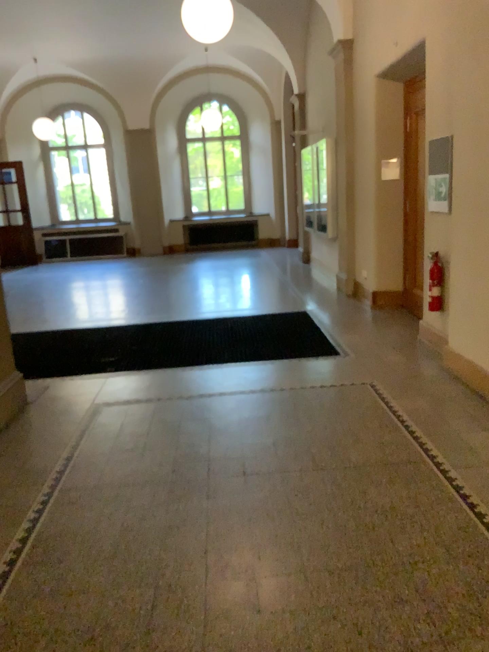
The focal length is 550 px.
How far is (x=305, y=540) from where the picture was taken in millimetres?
2389

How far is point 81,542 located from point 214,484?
0.73 m

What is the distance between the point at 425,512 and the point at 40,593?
170cm

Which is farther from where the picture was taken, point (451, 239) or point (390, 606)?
point (451, 239)

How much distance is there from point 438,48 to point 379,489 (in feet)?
10.1

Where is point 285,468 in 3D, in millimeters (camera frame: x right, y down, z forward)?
(230, 822, 3010)

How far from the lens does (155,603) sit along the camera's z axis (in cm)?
208

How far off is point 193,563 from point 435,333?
3.03 metres

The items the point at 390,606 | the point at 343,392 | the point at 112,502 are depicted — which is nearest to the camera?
the point at 390,606

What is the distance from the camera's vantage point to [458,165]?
3857 mm

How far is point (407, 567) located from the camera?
2.18 m

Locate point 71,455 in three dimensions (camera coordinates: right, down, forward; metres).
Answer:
(-1.04, 0.83, 3.32)

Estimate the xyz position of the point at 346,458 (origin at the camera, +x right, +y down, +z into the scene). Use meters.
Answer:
(0.58, 0.78, 3.08)

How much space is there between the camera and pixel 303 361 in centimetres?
478

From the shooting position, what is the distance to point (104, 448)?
134 inches

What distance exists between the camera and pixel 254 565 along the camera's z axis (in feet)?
7.37

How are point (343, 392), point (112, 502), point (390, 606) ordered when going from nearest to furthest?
1. point (390, 606)
2. point (112, 502)
3. point (343, 392)

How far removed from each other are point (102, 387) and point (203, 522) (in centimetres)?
217

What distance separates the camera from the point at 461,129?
377 centimetres

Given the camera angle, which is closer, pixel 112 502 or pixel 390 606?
pixel 390 606

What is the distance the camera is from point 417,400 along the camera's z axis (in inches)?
150

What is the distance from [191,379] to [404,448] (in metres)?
1.96
